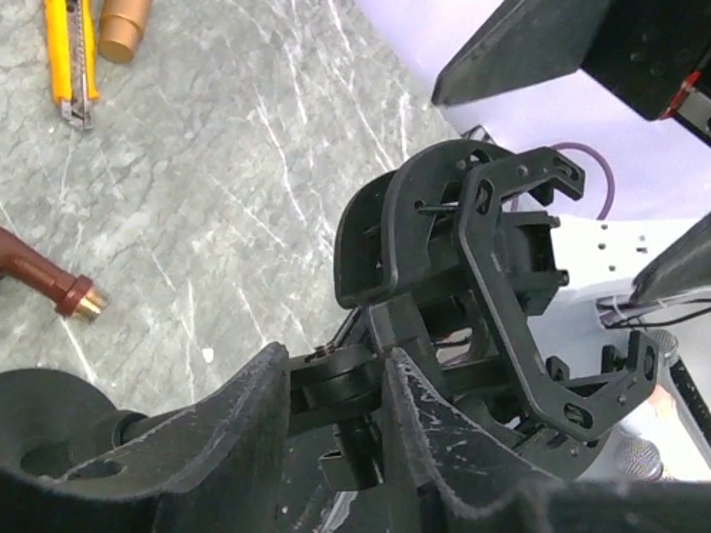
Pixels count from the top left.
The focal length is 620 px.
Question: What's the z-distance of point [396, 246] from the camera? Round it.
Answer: About 16 centimetres

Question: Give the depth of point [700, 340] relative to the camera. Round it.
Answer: About 99 centimetres

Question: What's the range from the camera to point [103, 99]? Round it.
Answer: About 44 centimetres

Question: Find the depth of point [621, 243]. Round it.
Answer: About 47 centimetres

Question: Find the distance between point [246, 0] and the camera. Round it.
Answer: About 57 centimetres

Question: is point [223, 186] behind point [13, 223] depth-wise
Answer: Yes

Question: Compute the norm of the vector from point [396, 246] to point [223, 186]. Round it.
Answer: About 35 centimetres

